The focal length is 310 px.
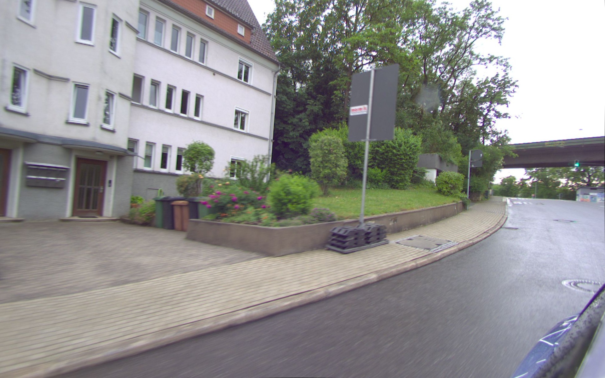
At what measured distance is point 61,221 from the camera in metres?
10.9

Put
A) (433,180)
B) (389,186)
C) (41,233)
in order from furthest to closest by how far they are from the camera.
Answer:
(433,180)
(389,186)
(41,233)

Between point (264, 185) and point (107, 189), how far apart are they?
722 cm

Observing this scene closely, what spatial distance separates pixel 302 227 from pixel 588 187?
91.6 meters

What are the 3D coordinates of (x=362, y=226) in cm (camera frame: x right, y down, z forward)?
(146, 91, 720)

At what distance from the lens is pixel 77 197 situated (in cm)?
1190

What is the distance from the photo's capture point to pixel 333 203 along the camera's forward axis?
10.1 meters

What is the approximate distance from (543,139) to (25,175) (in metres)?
63.8

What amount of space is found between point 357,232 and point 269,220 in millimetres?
1941

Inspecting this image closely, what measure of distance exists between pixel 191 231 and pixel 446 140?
1802cm

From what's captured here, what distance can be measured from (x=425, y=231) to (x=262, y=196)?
4.99m

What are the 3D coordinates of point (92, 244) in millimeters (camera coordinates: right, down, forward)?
(-4697, 1290, 7138)

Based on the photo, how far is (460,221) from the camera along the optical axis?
39.2ft

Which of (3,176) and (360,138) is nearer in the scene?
(360,138)

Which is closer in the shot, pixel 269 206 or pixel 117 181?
pixel 269 206

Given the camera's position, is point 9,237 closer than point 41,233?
Yes

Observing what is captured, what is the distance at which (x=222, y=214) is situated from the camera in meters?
8.46

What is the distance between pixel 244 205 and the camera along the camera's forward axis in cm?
803

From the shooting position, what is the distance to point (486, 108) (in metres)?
38.1

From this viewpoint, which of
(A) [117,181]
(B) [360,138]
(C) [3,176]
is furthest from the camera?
(A) [117,181]

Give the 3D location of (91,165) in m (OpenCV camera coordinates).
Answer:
(-8.08, -0.74, 12.20)

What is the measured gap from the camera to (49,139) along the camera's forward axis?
10845 millimetres

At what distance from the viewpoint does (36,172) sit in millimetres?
10579
